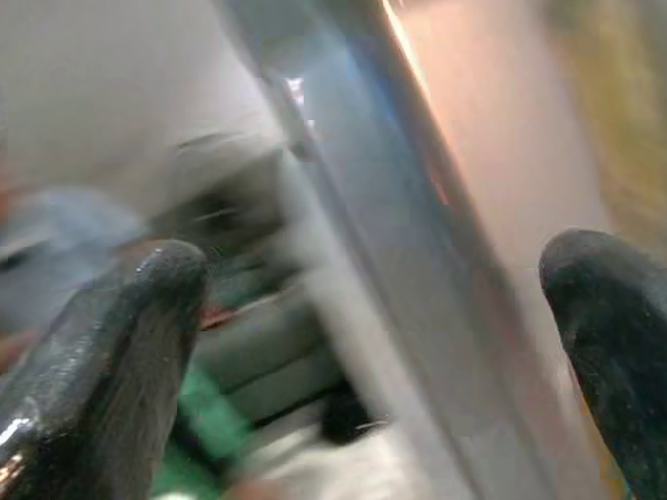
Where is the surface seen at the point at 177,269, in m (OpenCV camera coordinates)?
(-0.025, 0.003, 0.085)

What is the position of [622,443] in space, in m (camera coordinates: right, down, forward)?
(0.041, 0.028, 0.076)

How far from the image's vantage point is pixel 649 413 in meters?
0.07

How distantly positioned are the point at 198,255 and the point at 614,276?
0.07 metres

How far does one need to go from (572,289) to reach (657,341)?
0.02 metres

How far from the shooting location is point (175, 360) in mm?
85

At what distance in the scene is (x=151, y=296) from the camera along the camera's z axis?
0.246 ft

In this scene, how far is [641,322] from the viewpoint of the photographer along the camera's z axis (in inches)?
2.85

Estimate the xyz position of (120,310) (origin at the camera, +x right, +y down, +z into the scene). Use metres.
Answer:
(-0.028, 0.008, 0.070)

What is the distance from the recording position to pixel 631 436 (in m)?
0.07

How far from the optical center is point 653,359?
0.227 ft

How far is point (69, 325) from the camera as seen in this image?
0.07 meters

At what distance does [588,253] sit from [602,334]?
12 millimetres

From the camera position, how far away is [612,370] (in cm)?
7.5

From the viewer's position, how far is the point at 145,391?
0.07 meters
